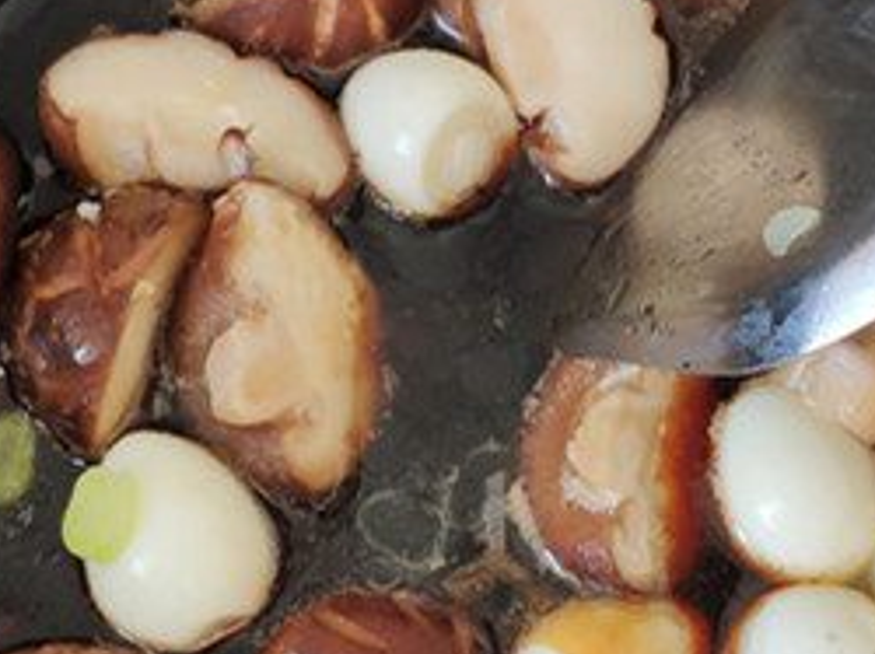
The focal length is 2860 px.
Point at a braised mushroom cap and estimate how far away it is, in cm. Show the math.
Location: (278, 344)
Endpoints: (253, 183), (302, 501)
Span in the image = sqrt((302 - 253)^2 + (501 - 183)^2) = 322 px
True span: about 4.3 cm
Distance = focal length * true span / span in the image = 2860 * 4.3 / 322 = 38.2 cm
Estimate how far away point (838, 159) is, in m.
0.379
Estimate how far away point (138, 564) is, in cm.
37.9
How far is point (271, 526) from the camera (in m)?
0.390
